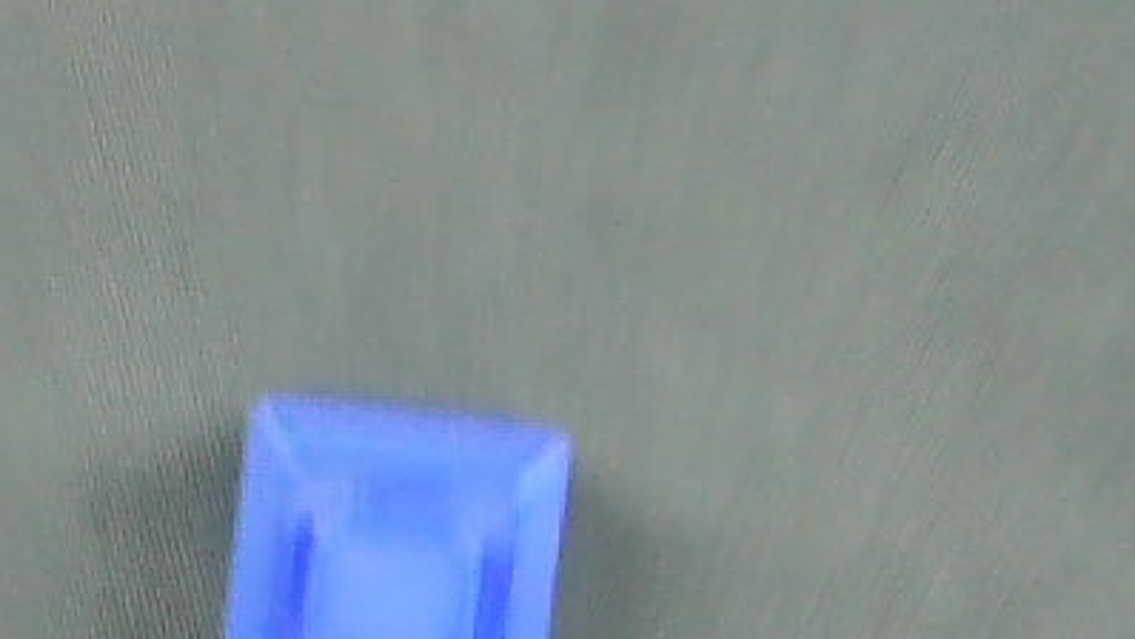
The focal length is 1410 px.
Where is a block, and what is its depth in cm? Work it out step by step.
Pixel: (400, 526)
Endpoints: (235, 554), (552, 593)
Size in pixels = √((552 - 235)² + (593 - 554)²) = 319 px
True size ≈ 4.4 cm
Distance from the camera = focal length × true size / size in pixels = 1410 × 4.4 / 319 = 19.4 cm
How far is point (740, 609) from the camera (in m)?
0.27
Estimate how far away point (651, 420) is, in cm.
26.3
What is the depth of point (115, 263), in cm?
26.2
